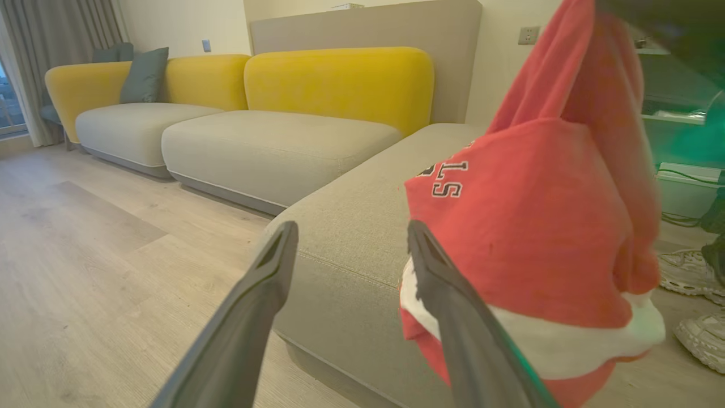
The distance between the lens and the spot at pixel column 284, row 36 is 181 centimetres.
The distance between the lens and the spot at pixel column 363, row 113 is 142 centimetres.
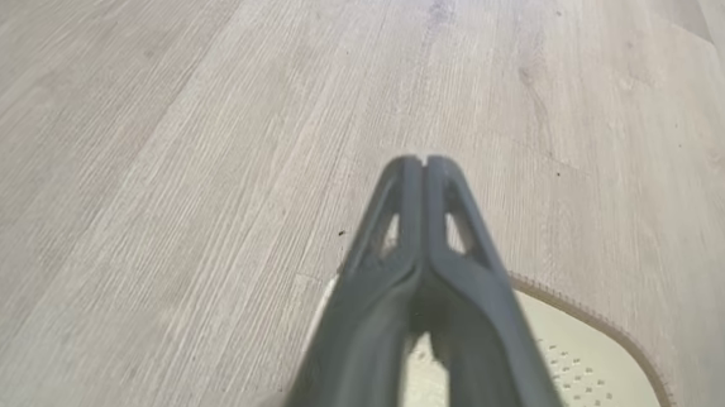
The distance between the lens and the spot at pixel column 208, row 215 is 64 centimetres.
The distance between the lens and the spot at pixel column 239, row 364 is 57 centimetres.
